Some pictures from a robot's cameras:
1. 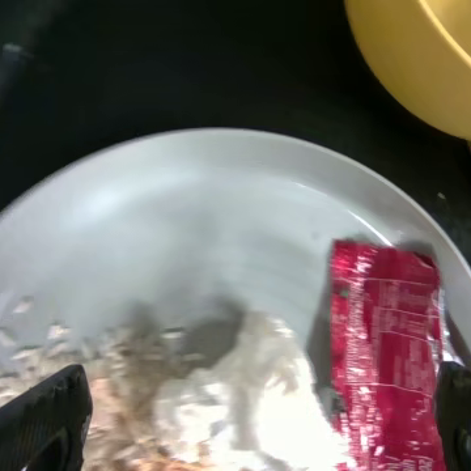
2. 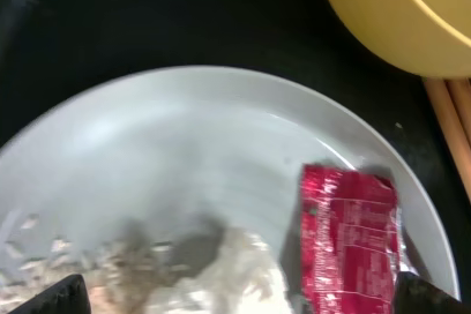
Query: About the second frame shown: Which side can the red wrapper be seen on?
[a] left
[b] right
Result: b
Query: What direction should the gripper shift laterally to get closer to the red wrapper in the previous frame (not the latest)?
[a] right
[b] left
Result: a
